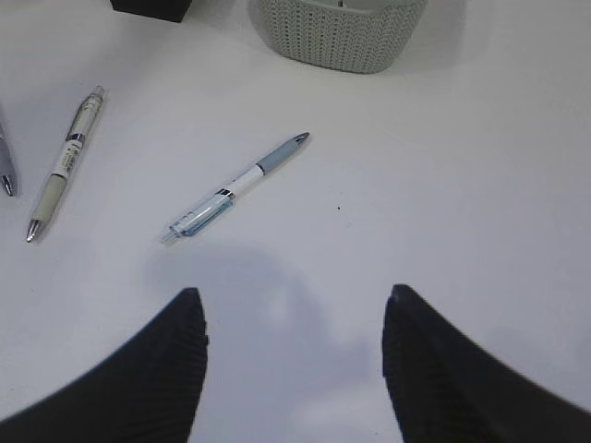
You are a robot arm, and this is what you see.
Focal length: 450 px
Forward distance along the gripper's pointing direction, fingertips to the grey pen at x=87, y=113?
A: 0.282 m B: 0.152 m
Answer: A
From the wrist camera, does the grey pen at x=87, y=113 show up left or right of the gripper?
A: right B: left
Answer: B
